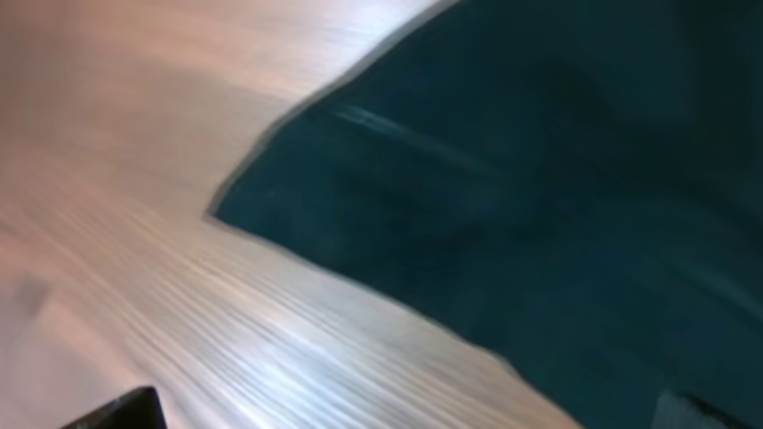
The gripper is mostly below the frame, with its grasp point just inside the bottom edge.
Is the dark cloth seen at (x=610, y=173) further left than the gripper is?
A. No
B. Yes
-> A. No
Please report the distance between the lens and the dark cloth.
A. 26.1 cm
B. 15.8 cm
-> A. 26.1 cm
